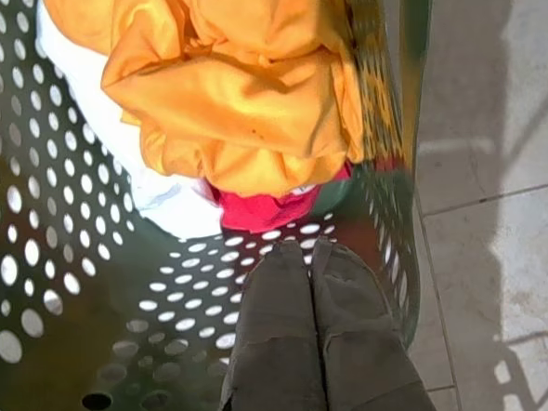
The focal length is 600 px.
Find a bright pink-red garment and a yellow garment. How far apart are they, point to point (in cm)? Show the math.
Bright pink-red garment: at (258, 214), depth ≈ 57.6 cm
Yellow garment: at (216, 28), depth ≈ 40.3 cm
Offset in the image plane ≈ 10.9 cm
Depth offset = 57.6 - 40.3 = 17.3 cm
Straight-line distance = √(offset in the image plane² + depth offset²) = √(10.9² + 17.3²) = 20.4 cm
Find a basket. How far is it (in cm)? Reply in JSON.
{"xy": [84, 305], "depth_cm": 46.9}
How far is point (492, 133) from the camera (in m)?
0.562
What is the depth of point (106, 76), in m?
0.405
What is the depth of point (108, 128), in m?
0.499
